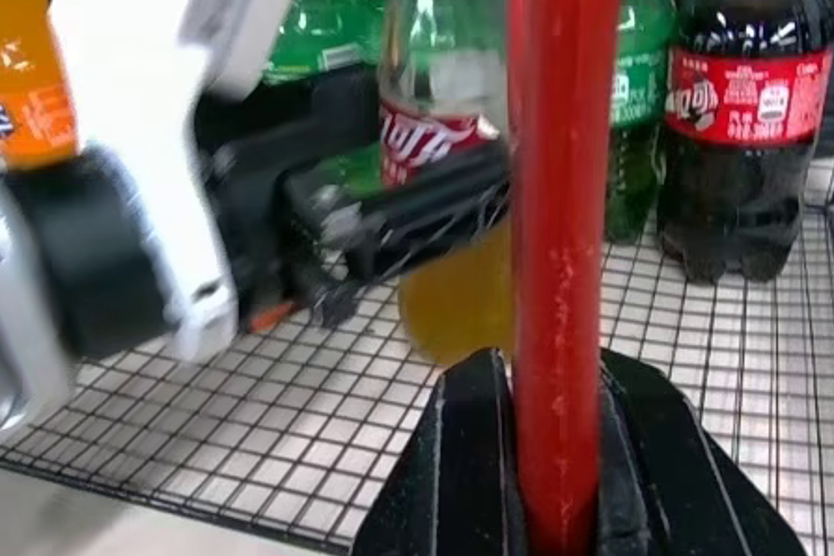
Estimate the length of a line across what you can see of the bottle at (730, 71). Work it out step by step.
Real size ≈ 5.7 cm
Opposite edges: (672, 64), (826, 83)
Apparent size = √((826 − 672)² + (83 − 64)²) = 155 px
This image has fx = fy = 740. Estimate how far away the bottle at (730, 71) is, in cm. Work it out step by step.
Distance = focal length × real size / apparent size = 740 × 5.7 / 155 = 27.2 cm
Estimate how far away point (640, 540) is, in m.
0.06
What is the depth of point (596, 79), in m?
0.06
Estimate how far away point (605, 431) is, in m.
0.07
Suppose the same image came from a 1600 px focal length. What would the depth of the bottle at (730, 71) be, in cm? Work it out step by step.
Distance = focal length × real size / apparent size = 1600 × 5.7 / 155 = 58.8 cm
